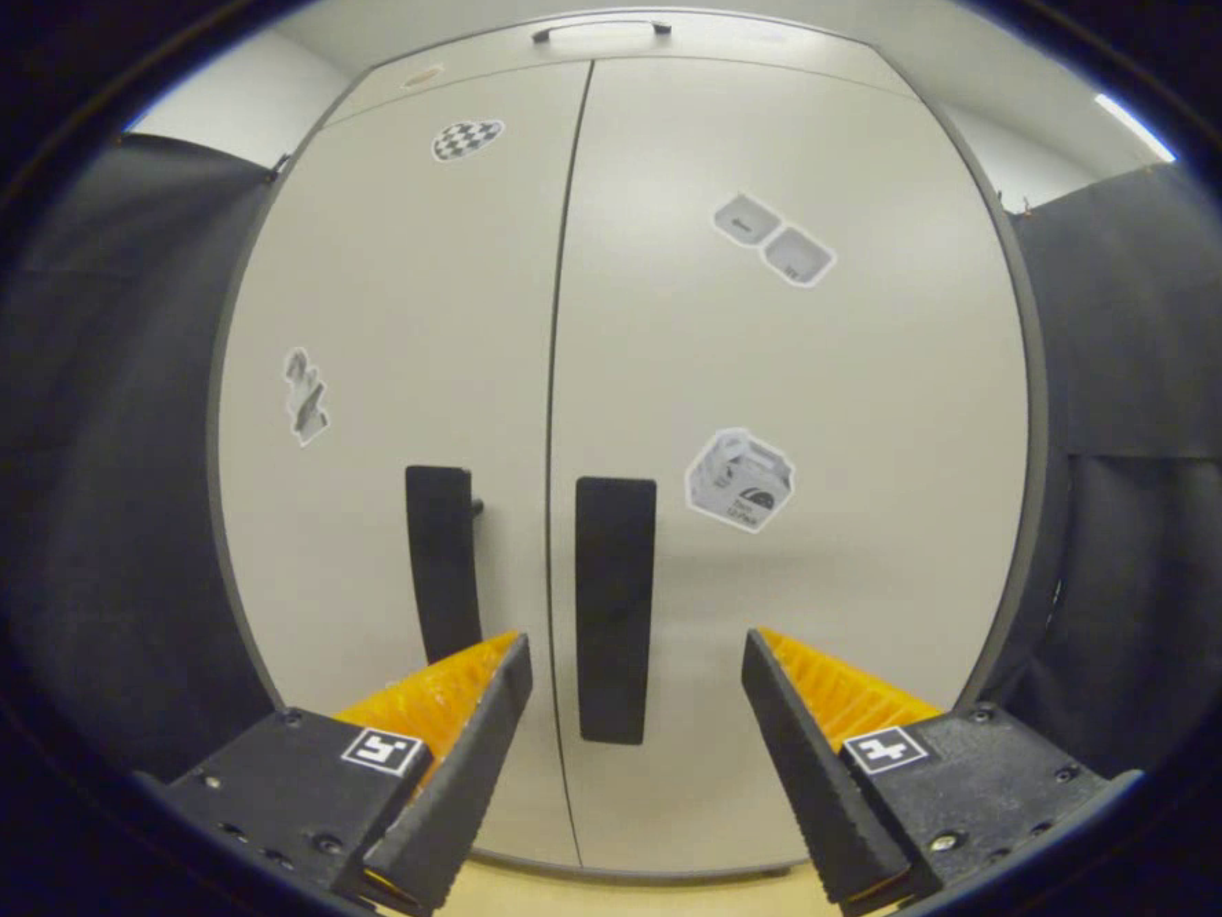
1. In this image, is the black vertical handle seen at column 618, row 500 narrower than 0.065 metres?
yes
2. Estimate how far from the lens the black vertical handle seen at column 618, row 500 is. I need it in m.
about 0.167 metres
